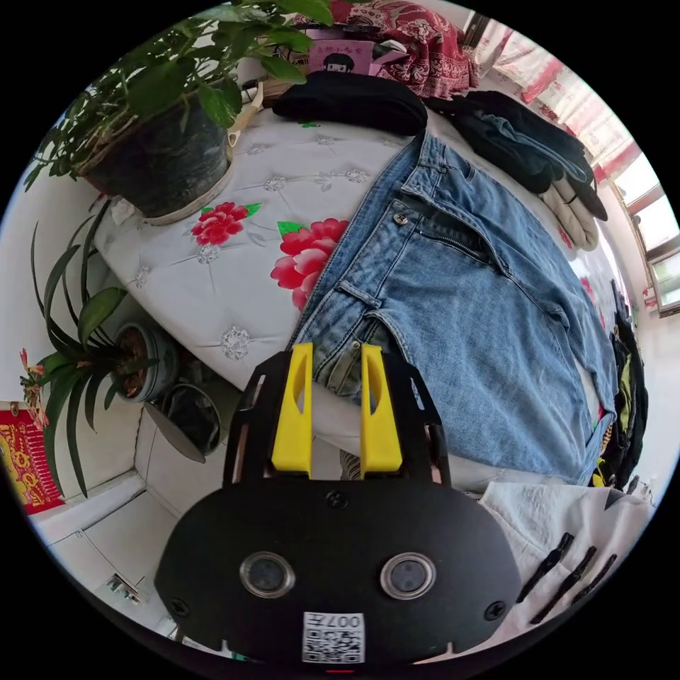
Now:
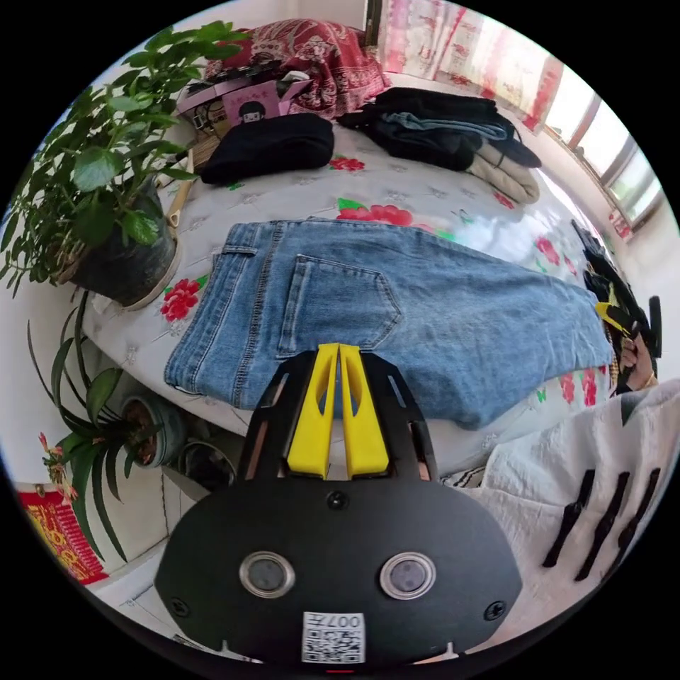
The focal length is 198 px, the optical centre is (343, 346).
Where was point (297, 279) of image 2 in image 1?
[375, 236]
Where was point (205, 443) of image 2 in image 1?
[195, 387]
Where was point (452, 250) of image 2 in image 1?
[521, 266]
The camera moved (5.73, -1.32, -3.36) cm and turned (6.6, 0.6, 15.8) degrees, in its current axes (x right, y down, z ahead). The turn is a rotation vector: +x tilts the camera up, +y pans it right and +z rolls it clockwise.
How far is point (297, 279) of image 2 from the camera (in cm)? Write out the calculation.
Same point in image 1: (375, 236)
Lens distortion: too large to triangulate
Estimated depth ≈ 22.8 cm
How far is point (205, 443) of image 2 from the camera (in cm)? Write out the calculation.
Same point in image 1: (195, 387)
Lens distortion: too large to triangulate
Estimated depth ≈ 60.6 cm
